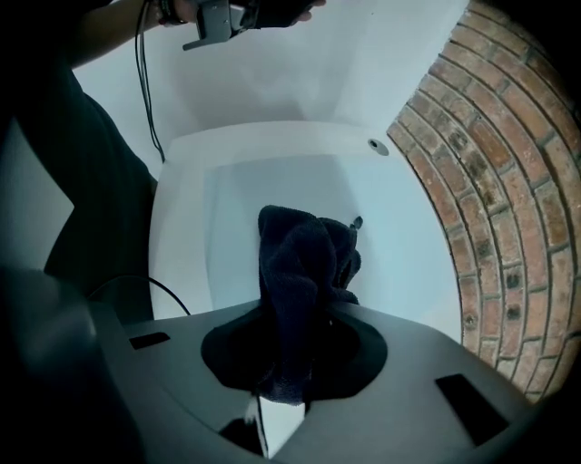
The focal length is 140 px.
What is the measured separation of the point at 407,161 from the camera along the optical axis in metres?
0.305

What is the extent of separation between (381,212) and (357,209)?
54 millimetres

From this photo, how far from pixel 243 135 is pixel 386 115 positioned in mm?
404

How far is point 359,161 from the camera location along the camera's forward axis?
26.4 cm

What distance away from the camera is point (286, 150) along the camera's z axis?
0.800 ft

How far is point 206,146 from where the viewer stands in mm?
226

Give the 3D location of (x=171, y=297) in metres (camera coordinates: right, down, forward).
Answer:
(-0.164, 0.090, 0.138)

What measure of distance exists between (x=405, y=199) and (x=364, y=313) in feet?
0.967

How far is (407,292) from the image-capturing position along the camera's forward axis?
183 millimetres

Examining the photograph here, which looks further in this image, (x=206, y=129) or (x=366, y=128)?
(x=366, y=128)

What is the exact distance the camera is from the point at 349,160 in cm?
26.0

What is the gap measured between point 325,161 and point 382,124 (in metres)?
0.297

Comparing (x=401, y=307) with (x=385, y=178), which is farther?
(x=385, y=178)

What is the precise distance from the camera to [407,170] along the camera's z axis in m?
0.291

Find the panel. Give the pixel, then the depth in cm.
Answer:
(408, 263), 20.0 cm

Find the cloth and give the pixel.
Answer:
[300,273]

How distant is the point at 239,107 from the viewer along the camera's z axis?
9.23 inches

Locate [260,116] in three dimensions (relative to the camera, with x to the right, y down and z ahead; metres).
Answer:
(-0.076, -0.272, 0.266)

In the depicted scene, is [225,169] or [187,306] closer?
[187,306]
